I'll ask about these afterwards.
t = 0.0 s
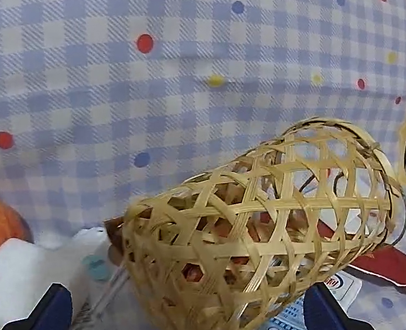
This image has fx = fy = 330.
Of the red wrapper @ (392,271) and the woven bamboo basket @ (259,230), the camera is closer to the woven bamboo basket.
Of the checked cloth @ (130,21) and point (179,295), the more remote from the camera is the checked cloth @ (130,21).
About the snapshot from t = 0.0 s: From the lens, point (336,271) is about 14.7 centimetres away.
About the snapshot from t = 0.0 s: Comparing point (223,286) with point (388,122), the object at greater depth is point (388,122).
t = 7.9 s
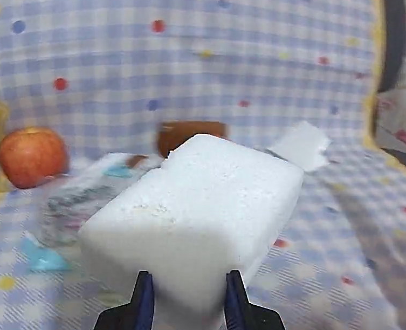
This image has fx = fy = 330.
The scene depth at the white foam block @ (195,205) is 14.0 centimetres.
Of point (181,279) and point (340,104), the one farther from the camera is point (340,104).
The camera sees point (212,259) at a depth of 11.9 centimetres.
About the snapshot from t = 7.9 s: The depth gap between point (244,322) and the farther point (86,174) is 26.1 centimetres.
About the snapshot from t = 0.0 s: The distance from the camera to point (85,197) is 26.8 centimetres.
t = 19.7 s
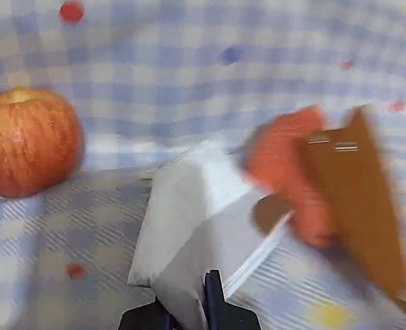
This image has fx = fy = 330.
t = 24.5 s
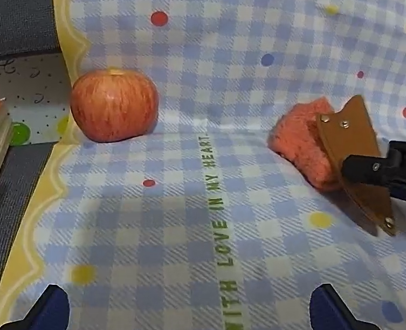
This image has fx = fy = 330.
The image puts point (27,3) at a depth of 24.5 centimetres.
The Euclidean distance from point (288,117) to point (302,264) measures 16.4 centimetres.
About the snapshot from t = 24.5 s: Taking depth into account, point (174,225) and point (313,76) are 24.2 centimetres apart.
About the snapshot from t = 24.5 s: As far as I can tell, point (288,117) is 31.2 centimetres from the camera.
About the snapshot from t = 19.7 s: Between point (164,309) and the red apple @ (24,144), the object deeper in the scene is the red apple @ (24,144).
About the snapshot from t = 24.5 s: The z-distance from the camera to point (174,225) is 21.4 centimetres.
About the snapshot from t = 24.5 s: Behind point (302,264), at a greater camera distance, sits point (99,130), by 9.4 centimetres.
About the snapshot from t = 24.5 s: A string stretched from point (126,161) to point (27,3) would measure 17.5 centimetres.
